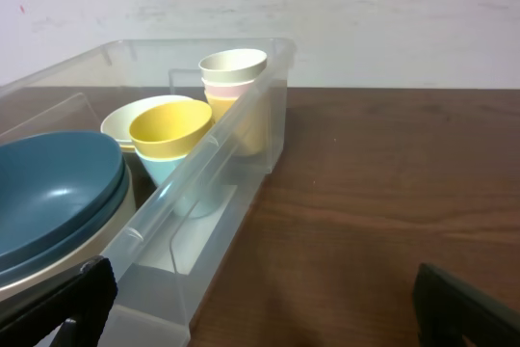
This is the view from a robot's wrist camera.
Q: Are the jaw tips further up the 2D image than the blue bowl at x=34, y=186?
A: no
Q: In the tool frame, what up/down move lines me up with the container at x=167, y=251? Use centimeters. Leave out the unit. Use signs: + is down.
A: 4.0
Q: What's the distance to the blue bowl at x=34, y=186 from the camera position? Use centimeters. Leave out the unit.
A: 30.8
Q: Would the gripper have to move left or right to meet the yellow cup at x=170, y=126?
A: left
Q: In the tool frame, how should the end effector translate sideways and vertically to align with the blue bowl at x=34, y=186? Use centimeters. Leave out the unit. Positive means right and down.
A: [-22.5, 7.0]
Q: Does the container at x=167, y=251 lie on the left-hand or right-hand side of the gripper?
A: left
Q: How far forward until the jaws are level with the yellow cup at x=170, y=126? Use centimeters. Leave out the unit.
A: 21.1
